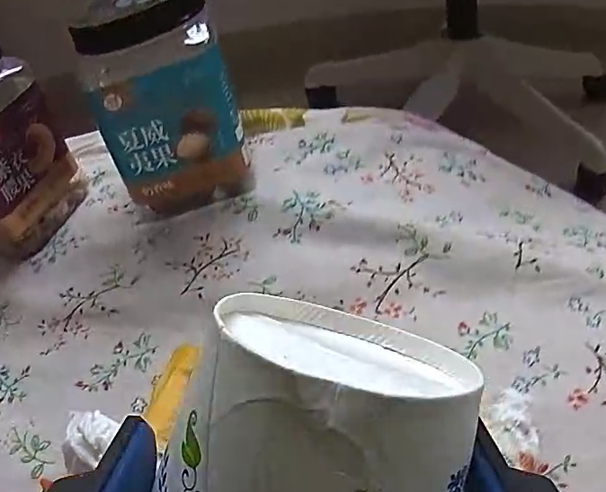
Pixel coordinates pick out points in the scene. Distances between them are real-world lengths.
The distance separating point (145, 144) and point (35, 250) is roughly 13 cm.
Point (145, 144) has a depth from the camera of 36 cm.
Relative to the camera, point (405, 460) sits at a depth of 8 cm.
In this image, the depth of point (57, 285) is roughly 37 cm.
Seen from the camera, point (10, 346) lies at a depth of 34 cm.
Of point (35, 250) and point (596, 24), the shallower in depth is point (35, 250).
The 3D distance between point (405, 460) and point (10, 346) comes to 33 cm.
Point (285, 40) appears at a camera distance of 121 cm.
